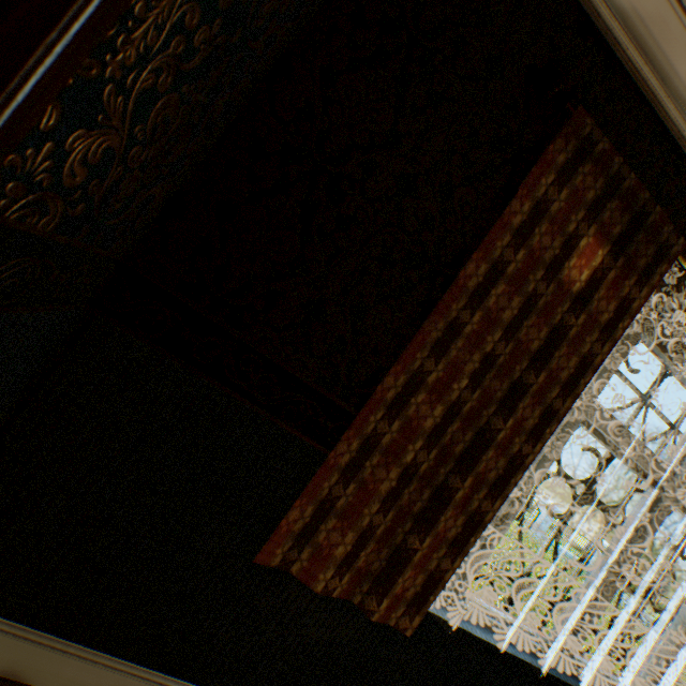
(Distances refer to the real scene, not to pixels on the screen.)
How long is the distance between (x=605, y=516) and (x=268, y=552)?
220cm

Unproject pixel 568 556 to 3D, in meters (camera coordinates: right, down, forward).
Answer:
(13.81, 13.09, 21.00)

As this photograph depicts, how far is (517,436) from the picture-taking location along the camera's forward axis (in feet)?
4.30

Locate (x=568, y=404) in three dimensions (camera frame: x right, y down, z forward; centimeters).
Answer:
(88, 24, 134)

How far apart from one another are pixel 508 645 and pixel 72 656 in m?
1.81

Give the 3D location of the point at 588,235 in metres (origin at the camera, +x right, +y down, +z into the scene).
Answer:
(0.91, -0.40, 1.27)

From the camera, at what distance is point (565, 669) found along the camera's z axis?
184 centimetres

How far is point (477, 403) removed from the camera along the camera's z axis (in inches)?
49.9

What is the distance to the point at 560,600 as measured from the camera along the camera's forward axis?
7.06ft

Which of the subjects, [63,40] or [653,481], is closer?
[63,40]

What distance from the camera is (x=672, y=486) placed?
1858 mm

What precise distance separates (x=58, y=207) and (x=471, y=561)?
1935 mm

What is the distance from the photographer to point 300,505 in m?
1.13

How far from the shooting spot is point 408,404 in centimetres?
120

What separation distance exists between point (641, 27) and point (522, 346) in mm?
1271

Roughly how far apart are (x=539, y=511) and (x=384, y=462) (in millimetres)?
24375

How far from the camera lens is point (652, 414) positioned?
51.6m

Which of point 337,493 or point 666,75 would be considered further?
point 666,75

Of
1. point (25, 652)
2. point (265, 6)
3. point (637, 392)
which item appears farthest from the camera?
point (637, 392)

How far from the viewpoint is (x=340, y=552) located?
119cm

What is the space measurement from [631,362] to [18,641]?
70.1 metres

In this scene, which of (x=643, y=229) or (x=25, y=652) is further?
(x=643, y=229)

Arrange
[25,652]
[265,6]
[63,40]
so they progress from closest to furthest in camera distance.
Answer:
1. [63,40]
2. [265,6]
3. [25,652]
